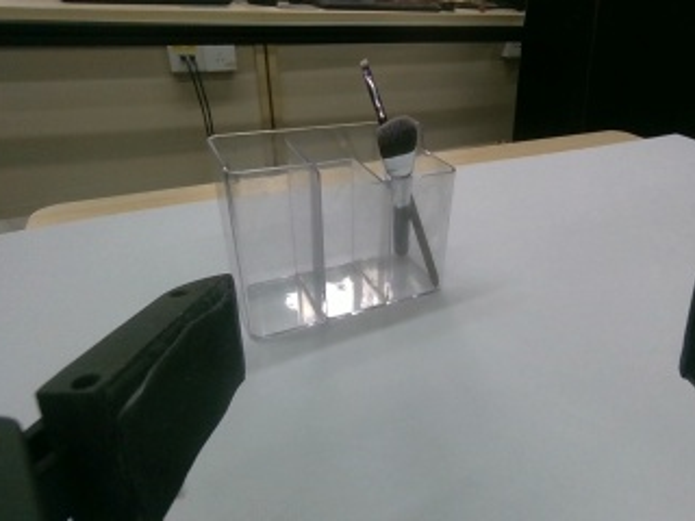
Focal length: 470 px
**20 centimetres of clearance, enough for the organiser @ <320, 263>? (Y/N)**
Y.

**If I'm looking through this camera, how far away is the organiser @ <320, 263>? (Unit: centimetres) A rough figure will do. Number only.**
26

